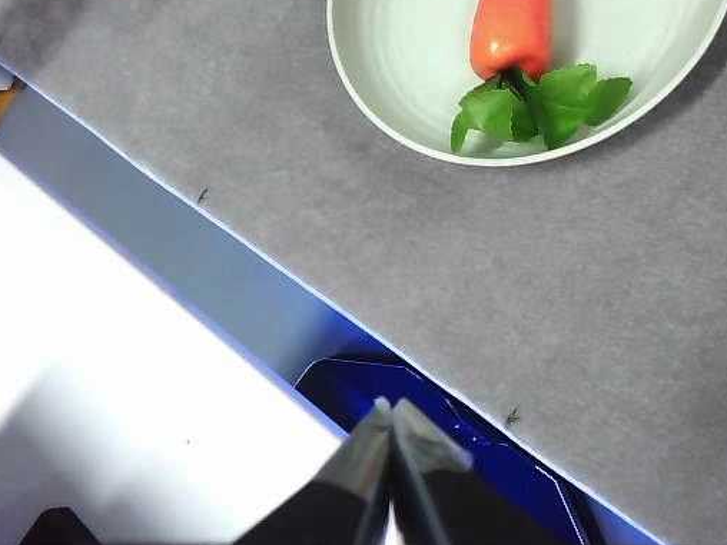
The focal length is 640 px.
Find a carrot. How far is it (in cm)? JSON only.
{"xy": [511, 33], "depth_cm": 29.7}
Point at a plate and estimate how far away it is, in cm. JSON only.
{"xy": [637, 16], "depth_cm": 31.9}
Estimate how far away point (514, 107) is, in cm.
30.0
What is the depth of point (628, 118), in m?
0.287
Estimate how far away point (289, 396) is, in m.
0.349
